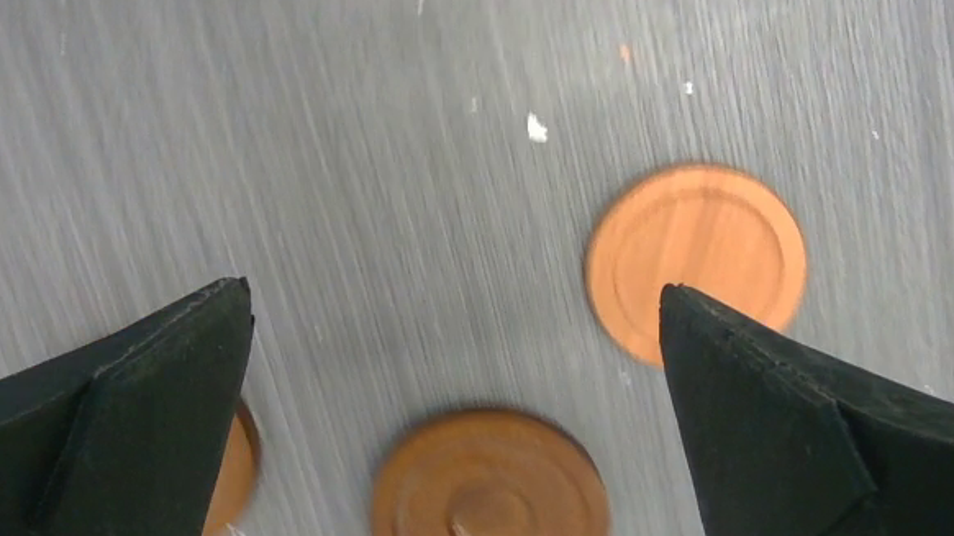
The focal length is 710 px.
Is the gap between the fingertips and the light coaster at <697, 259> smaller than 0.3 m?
yes
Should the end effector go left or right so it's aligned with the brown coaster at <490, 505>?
right
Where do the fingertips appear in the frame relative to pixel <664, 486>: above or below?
above
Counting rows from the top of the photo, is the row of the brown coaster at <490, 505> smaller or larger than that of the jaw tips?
larger
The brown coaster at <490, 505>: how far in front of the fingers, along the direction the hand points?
0.022 m
